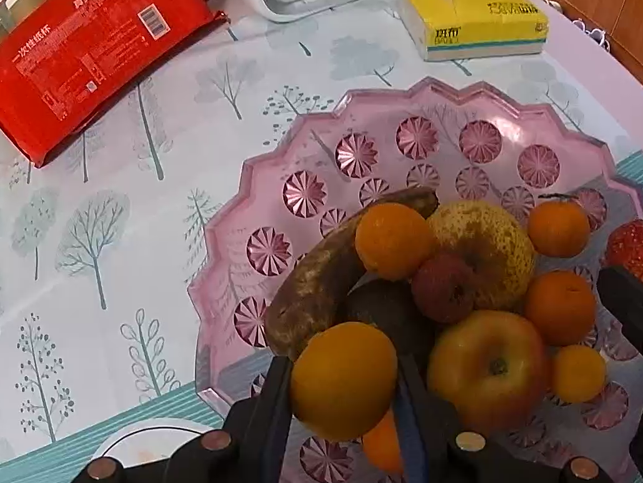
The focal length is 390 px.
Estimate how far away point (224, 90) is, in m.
0.346
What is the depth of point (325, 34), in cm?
35.9
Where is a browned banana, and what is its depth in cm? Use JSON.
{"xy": [320, 274], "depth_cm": 19.7}
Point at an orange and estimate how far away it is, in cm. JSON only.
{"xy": [342, 380], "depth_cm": 10.1}
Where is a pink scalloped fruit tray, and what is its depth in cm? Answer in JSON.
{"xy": [383, 130], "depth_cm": 23.7}
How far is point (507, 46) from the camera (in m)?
0.305
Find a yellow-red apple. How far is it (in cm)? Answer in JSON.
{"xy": [489, 368], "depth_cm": 17.0}
